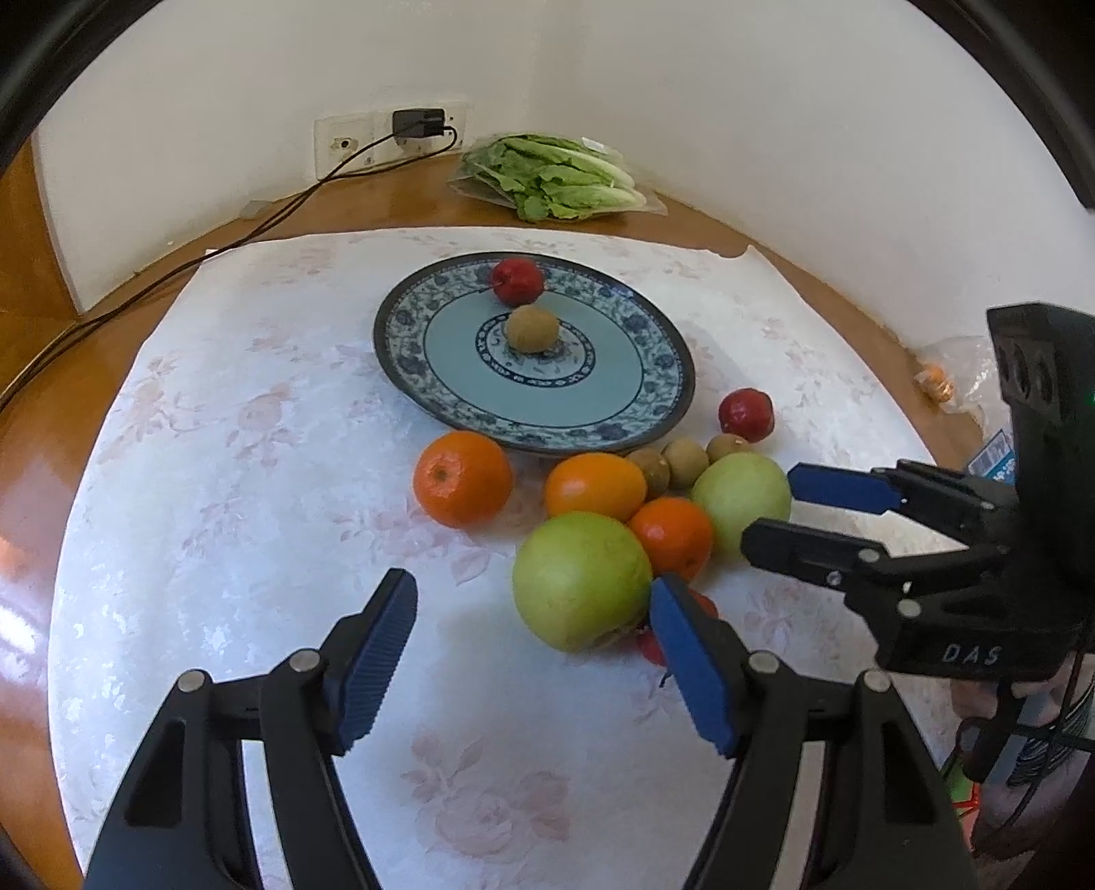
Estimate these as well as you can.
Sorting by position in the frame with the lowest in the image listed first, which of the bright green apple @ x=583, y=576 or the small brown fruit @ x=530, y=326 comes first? The bright green apple.
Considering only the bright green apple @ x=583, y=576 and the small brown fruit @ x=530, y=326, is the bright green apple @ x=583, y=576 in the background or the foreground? The foreground.
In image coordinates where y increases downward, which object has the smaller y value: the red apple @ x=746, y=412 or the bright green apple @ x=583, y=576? The red apple.
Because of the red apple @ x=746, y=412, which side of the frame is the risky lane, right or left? Right.
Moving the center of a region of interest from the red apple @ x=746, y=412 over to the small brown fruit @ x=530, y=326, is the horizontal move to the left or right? Left.
